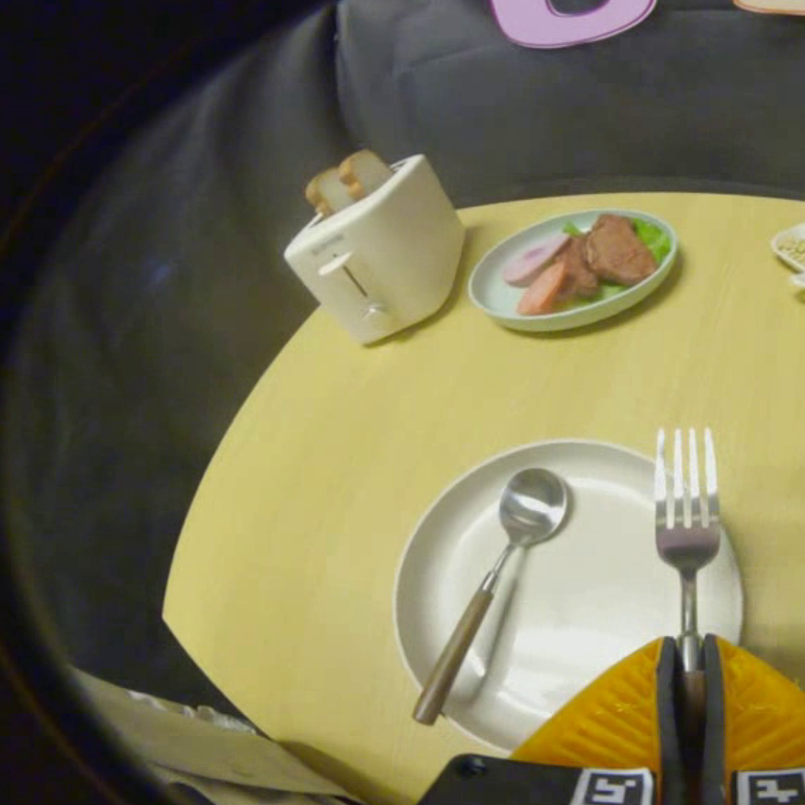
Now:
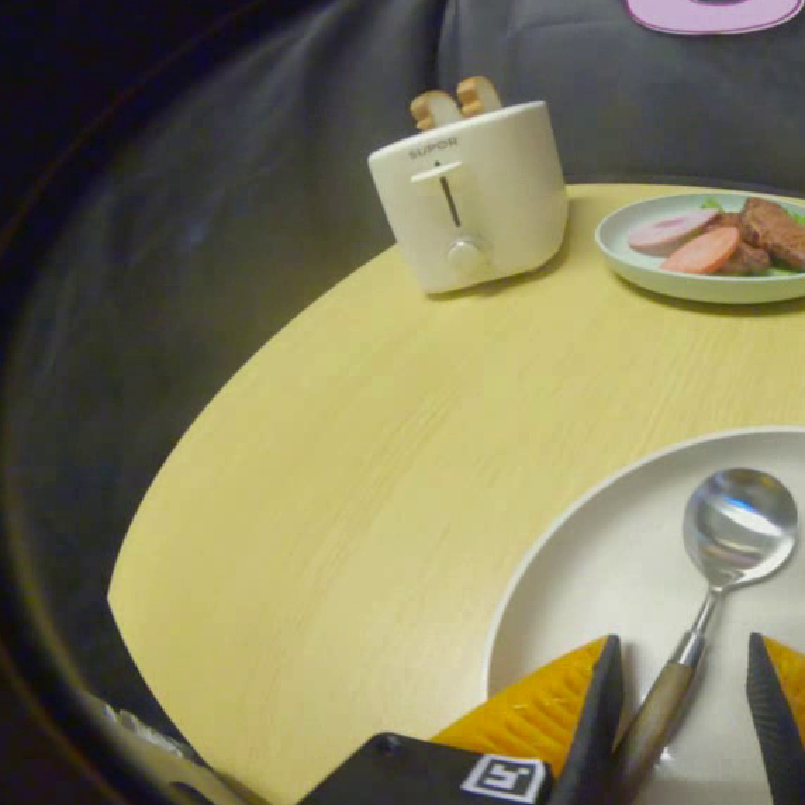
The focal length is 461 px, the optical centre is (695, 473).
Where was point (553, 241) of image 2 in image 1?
[445, 286]
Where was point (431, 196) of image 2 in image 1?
[338, 279]
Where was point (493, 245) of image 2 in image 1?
[395, 306]
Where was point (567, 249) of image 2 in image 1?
[458, 290]
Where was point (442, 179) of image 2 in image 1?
[342, 267]
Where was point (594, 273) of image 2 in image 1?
[476, 311]
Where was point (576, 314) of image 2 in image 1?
[458, 354]
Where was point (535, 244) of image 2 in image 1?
[426, 296]
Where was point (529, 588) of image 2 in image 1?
[419, 557]
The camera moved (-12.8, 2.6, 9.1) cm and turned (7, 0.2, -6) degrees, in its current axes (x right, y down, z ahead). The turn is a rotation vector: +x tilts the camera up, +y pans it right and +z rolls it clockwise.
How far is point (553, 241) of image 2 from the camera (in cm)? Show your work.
Same point in image 1: (445, 286)
Lens distortion: too large to triangulate
Depth ≈ 33.3 cm
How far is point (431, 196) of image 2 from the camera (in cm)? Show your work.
Same point in image 1: (338, 279)
Lens distortion: too large to triangulate
Depth ≈ 24.0 cm
